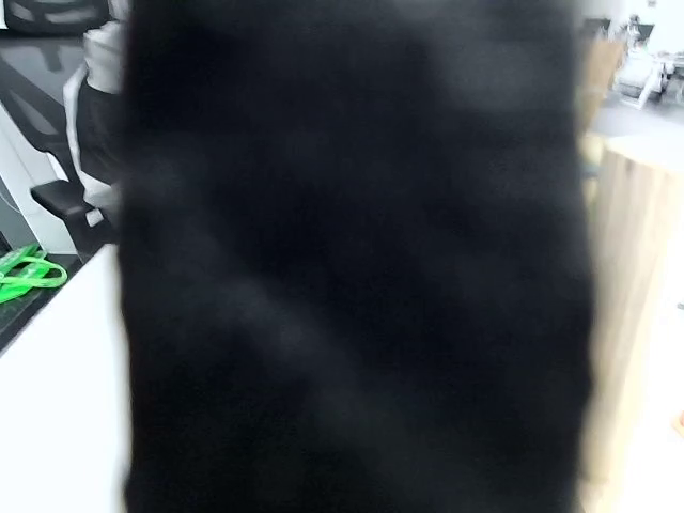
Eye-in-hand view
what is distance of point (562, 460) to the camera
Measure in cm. Approx. 5.2 cm.
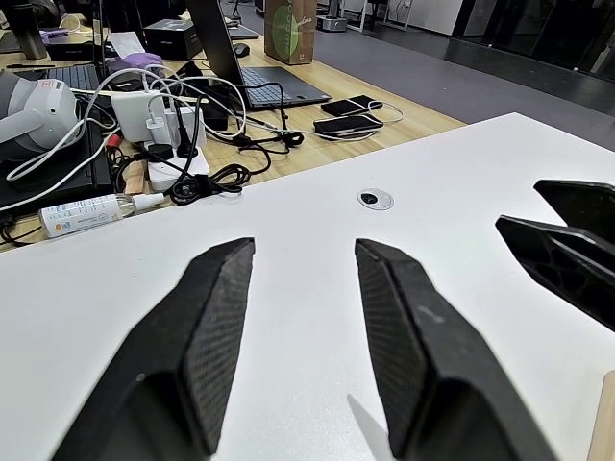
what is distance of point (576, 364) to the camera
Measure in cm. Approx. 29.6 cm.
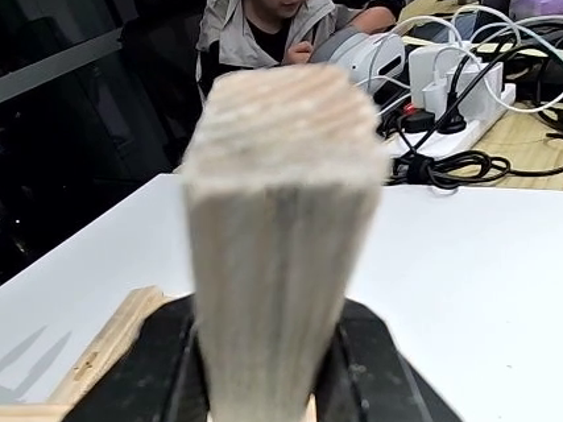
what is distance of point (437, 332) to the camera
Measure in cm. Approx. 30.7 cm.
